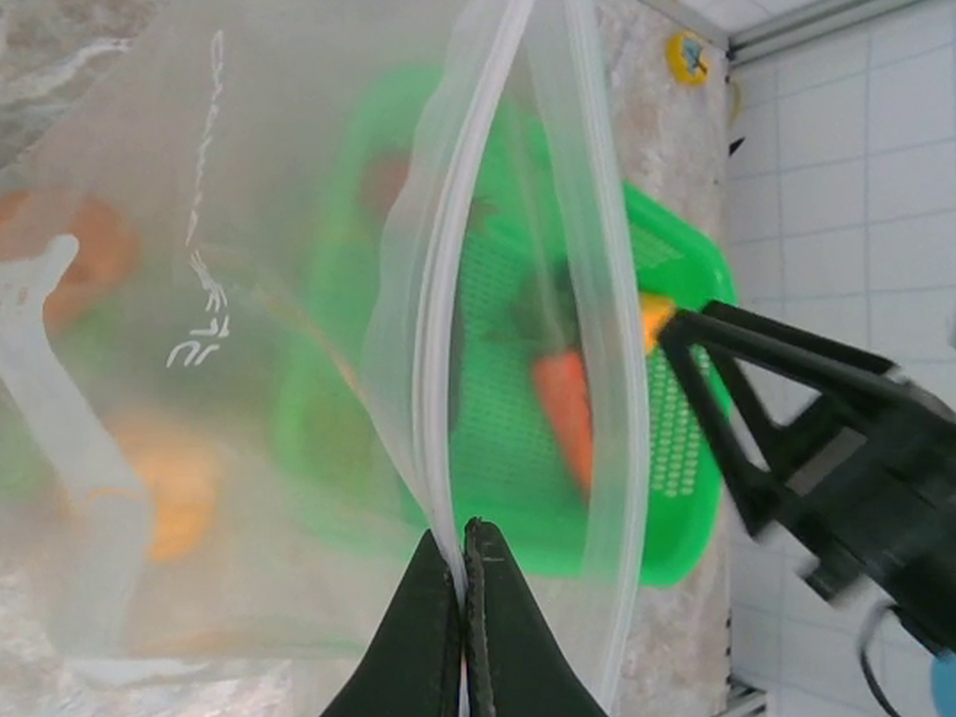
To line up with the bag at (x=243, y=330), the gripper must shift left.
The bag has a depth from the camera of 36 centimeters.
